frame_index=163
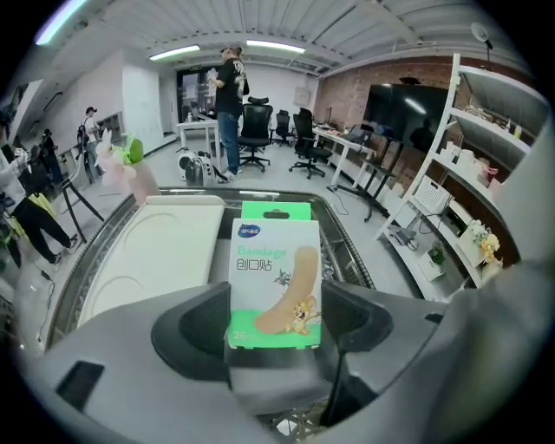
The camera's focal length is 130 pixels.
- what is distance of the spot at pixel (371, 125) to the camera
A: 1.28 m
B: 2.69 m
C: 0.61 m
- A
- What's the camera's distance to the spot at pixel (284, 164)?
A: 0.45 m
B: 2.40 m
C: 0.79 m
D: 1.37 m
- B
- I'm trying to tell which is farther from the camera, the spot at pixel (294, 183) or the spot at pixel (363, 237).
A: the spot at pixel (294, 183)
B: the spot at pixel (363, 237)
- A
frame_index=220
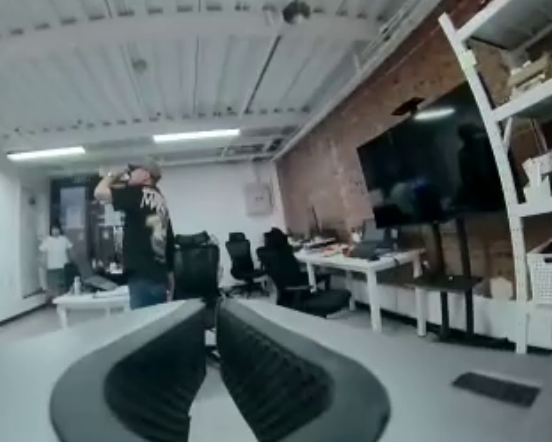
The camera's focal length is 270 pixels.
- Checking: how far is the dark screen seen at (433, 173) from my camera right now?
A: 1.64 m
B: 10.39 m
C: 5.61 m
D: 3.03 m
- A
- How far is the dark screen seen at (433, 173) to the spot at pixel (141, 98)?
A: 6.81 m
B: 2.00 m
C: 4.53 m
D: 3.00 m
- D
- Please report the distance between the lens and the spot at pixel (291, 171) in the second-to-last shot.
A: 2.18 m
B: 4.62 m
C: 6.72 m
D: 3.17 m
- A
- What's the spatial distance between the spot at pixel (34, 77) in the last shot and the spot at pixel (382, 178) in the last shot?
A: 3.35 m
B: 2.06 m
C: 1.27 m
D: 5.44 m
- A
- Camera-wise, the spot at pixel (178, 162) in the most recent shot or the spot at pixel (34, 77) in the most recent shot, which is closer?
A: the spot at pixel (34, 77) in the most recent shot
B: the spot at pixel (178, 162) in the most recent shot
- A
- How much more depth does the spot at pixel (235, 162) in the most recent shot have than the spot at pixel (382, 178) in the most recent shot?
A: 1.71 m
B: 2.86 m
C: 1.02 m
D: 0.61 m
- B
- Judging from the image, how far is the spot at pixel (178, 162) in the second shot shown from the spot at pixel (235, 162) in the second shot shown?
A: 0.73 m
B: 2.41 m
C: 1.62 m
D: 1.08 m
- D
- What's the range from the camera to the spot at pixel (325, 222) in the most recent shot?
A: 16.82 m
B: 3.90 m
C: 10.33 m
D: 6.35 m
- B
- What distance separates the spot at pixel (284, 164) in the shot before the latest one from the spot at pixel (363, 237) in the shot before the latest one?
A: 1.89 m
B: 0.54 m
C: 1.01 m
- A
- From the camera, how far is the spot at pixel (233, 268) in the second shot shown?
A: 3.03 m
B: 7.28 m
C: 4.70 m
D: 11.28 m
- C
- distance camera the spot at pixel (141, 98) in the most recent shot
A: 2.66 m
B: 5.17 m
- A
